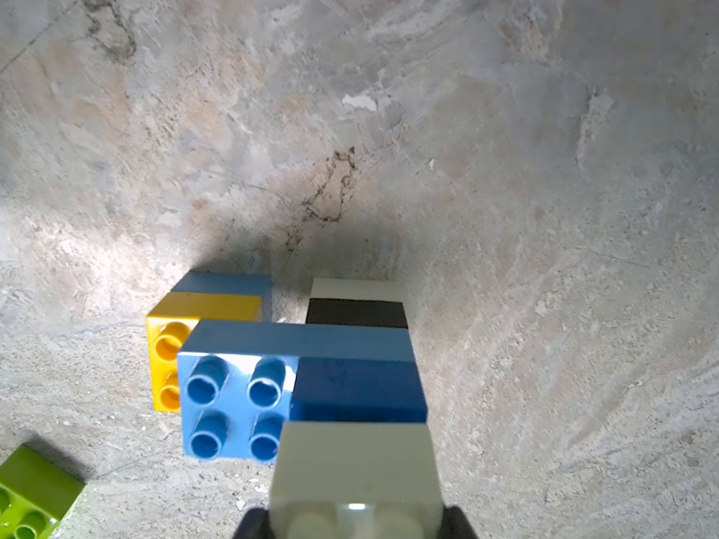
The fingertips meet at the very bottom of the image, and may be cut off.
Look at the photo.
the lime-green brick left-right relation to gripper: left
